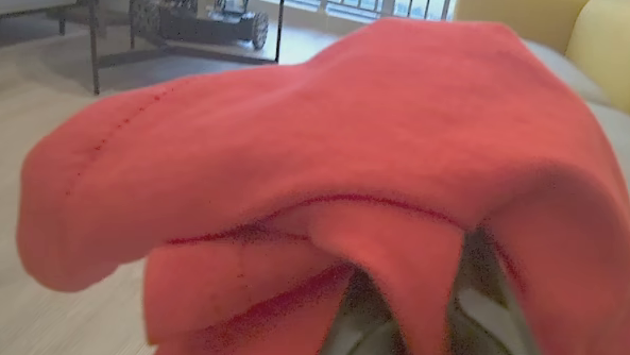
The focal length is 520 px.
1. Looking at this photo, what's the depth of point (29, 328)?
A. 1.7 m
B. 3.2 m
C. 0.9 m
D. 0.5 m
C
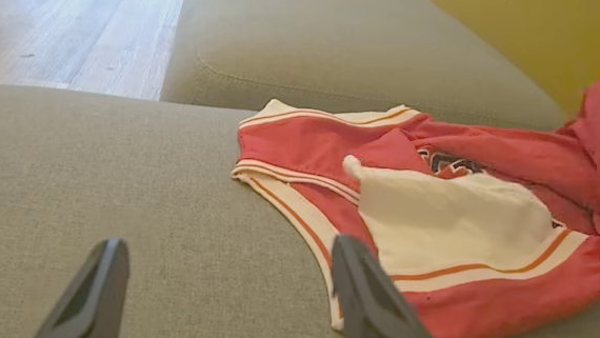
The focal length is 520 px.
2. Looking at this photo, what's the depth of point (598, 184)?
A. 0.2 m
B. 0.4 m
C. 0.1 m
D. 0.7 m
B
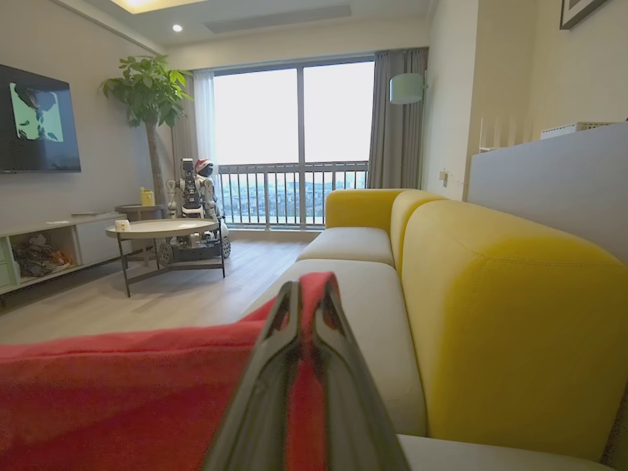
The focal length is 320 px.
3. Looking at this photo, what's the depth of point (134, 204)?
A. 2.2 m
B. 3.4 m
B
